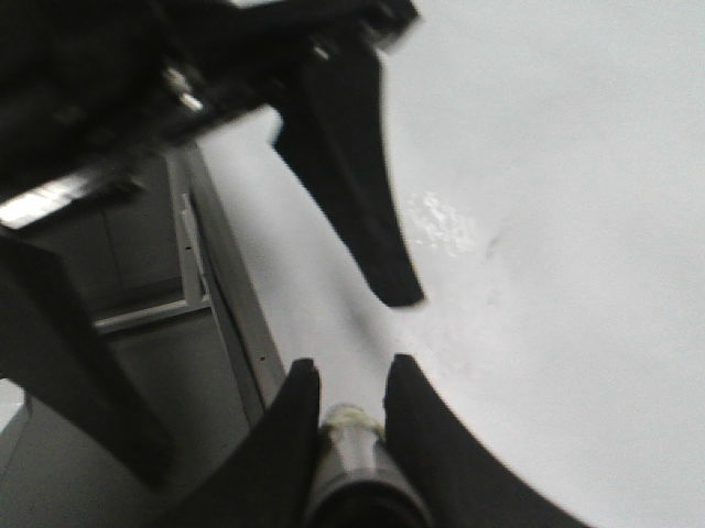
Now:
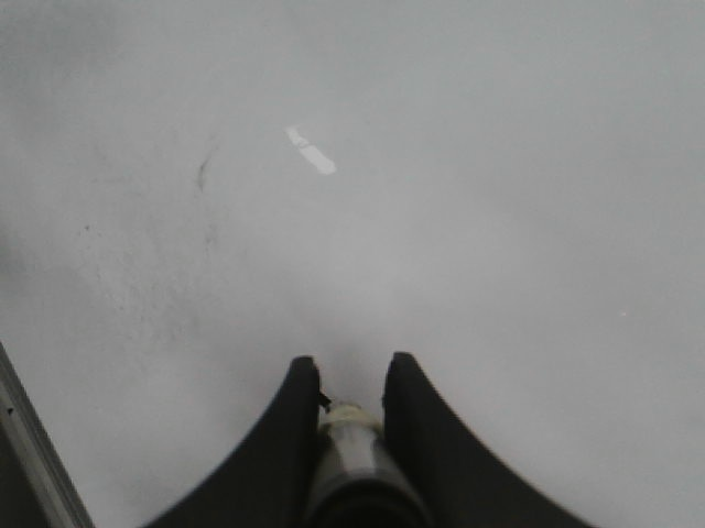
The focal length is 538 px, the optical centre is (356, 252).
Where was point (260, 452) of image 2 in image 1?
on the gripper
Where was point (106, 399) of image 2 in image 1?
hidden
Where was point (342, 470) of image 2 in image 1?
on the gripper
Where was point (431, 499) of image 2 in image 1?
on the gripper
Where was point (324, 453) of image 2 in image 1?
on the gripper
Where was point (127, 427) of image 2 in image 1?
hidden
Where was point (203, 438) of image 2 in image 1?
hidden
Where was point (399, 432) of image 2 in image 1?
on the gripper
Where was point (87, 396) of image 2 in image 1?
hidden
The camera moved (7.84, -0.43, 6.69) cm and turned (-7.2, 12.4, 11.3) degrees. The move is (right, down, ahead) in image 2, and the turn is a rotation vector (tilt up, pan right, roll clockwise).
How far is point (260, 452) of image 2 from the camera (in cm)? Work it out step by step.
Same point in image 1: it moves with the camera, so can't triangulate
Estimated depth ≈ 7.8 cm
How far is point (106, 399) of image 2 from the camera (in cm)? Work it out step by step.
Same point in image 1: hidden, so can't triangulate
Estimated depth ≈ 21.8 cm
